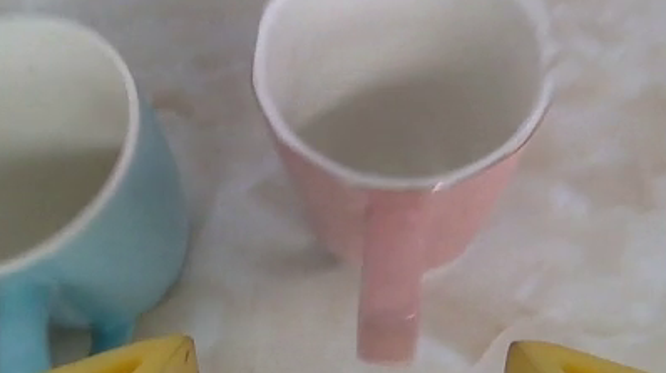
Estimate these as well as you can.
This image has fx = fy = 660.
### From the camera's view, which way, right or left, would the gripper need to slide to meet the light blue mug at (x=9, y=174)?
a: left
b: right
a

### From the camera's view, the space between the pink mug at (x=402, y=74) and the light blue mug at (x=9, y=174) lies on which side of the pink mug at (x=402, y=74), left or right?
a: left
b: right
a

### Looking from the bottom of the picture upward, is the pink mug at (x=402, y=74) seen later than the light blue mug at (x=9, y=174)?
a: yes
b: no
a

